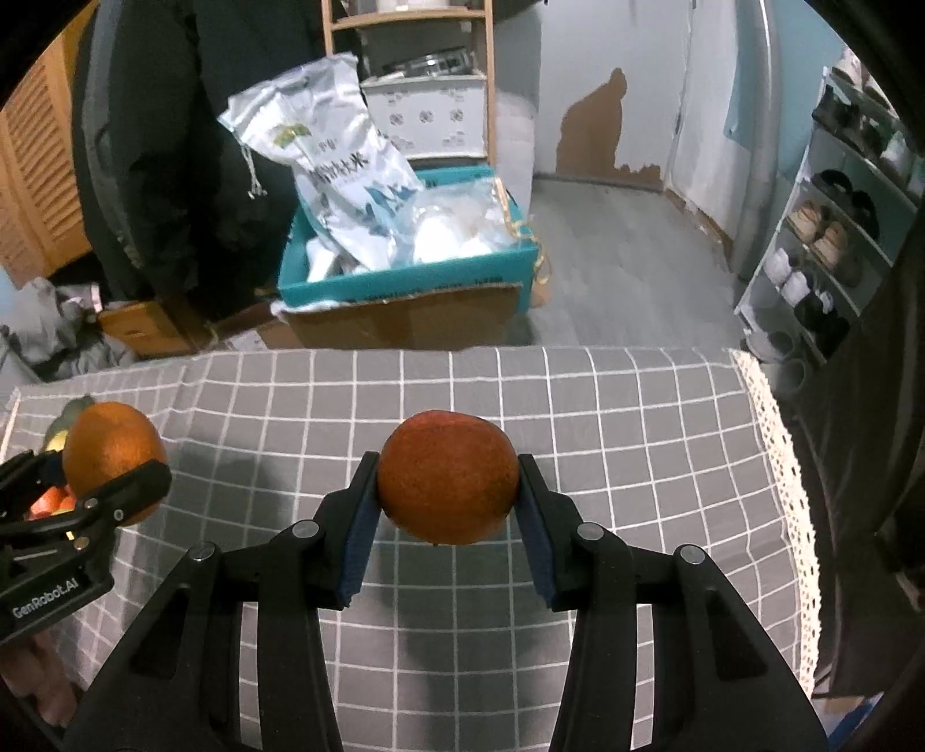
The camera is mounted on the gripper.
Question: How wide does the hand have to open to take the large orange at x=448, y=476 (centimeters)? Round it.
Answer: approximately 4 centimeters

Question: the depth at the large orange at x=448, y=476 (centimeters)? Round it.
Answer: approximately 9 centimeters

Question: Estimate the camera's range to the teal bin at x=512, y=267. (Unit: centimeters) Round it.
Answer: approximately 45 centimeters

